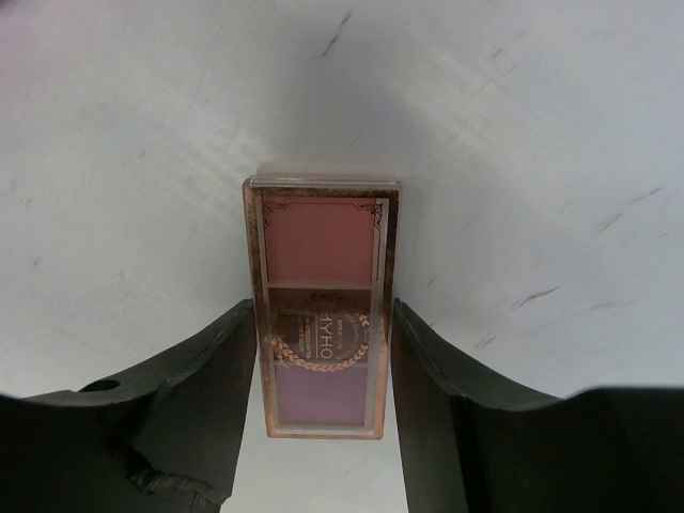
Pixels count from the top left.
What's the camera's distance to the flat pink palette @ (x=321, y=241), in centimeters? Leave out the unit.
12.8
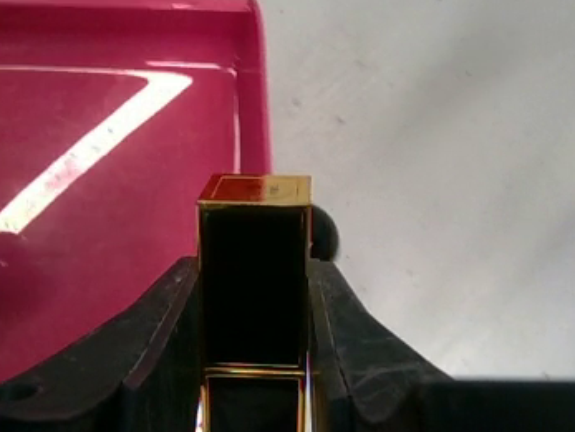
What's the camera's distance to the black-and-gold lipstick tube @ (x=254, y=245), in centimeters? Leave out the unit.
12.7
